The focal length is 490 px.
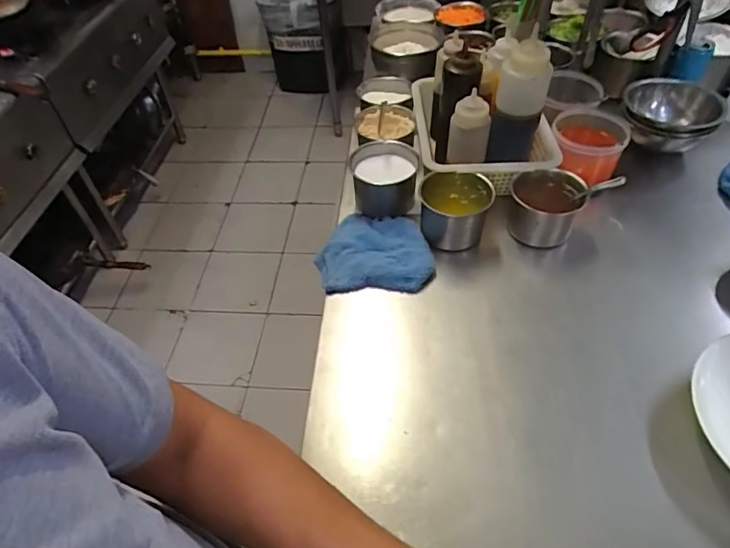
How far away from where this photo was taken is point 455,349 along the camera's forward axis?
687 mm

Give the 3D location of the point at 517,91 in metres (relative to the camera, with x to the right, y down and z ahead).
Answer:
(0.237, -0.283, 0.758)

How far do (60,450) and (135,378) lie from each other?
0.101 meters

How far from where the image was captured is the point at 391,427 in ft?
2.021

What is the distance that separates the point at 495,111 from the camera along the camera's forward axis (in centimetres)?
80.2

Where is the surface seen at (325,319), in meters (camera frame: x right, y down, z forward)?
(-0.060, 0.069, 0.748)

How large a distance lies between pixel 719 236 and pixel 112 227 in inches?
81.88

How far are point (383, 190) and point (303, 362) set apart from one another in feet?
3.296

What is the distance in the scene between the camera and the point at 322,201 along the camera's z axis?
87.95 inches

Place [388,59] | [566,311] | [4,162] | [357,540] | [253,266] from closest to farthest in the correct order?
[357,540]
[566,311]
[388,59]
[4,162]
[253,266]

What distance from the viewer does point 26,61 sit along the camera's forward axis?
1599 millimetres

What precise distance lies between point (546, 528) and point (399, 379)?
0.238 metres

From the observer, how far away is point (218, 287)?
6.456 feet

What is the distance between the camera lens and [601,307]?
2.312 feet

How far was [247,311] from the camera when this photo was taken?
6.139 feet

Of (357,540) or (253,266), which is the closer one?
(357,540)

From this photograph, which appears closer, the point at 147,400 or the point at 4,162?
the point at 147,400

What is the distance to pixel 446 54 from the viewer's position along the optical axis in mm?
896

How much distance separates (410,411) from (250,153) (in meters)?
2.168

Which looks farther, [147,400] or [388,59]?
[388,59]

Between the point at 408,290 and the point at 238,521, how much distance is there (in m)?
0.438

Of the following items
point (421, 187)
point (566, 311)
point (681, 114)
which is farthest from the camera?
point (681, 114)

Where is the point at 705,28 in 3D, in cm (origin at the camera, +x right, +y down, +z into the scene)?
(73.8, -53.2, 105.5)
